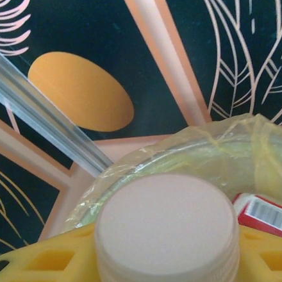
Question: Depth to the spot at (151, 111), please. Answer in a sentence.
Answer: The spot at (151, 111) has a depth from the camera of 408 mm.

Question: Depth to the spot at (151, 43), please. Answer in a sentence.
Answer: The spot at (151, 43) has a depth from the camera of 300 mm.

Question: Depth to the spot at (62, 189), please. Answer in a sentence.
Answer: The spot at (62, 189) has a depth from the camera of 504 mm.

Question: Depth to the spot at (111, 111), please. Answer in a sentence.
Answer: The spot at (111, 111) has a depth from the camera of 433 mm.

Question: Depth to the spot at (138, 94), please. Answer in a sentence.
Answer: The spot at (138, 94) has a depth from the camera of 382 mm.

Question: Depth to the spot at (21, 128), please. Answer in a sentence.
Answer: The spot at (21, 128) has a depth from the camera of 438 mm.

